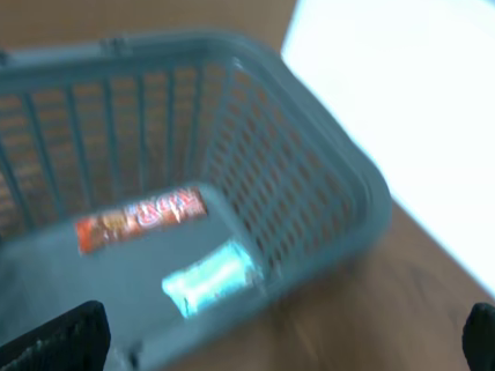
Question: how far left or right do the fingers have to go to be in line with the grey basket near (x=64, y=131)
(in centimetres)
Answer: 23.3 cm left

Question: I need the approach-axis distance from the fingertips to the grey basket. (in centimetres)
Answer: 31.2 cm

